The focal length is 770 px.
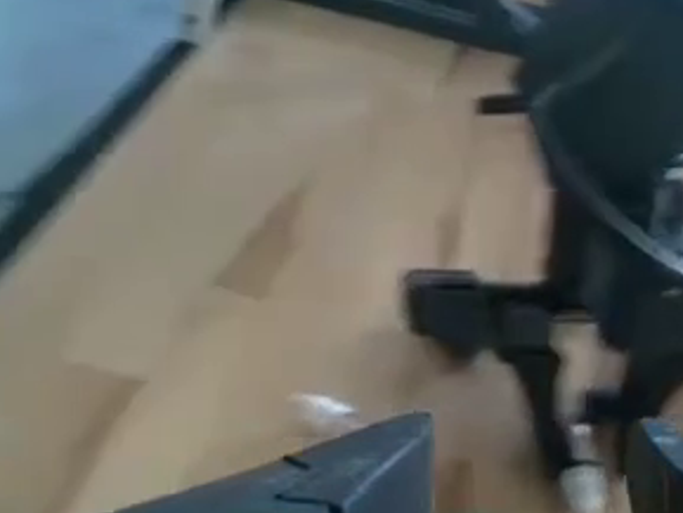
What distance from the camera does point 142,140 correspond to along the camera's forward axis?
52.2 centimetres

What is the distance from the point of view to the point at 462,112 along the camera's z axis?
0.59m

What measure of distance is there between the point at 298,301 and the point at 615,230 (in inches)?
8.03

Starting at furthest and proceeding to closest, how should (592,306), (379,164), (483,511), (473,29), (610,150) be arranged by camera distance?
(473,29), (379,164), (483,511), (592,306), (610,150)

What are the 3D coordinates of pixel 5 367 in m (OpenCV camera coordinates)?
(-0.153, 0.053, 0.381)

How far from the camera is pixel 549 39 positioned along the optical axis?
248 mm

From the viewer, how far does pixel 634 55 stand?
0.24m

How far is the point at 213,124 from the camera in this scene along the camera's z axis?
1.786ft

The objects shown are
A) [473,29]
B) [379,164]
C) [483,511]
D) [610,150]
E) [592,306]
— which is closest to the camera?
[610,150]

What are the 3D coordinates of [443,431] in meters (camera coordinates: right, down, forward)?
(0.051, 0.086, 0.372)

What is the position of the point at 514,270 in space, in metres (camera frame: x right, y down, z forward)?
(0.108, 0.009, 0.466)

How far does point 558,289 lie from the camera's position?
321 millimetres

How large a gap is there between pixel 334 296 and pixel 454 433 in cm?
10.8

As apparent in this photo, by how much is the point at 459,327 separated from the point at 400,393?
8.5 cm

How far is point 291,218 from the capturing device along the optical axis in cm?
48.1

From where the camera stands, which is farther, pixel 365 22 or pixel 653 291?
pixel 365 22

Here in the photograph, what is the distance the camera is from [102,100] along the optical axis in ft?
1.80

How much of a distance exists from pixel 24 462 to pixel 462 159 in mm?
337

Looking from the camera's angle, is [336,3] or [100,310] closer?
[100,310]

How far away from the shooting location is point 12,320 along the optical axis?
402mm

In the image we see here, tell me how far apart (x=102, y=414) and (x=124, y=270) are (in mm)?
94

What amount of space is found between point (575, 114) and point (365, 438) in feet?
0.61

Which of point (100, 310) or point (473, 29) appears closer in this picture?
point (100, 310)
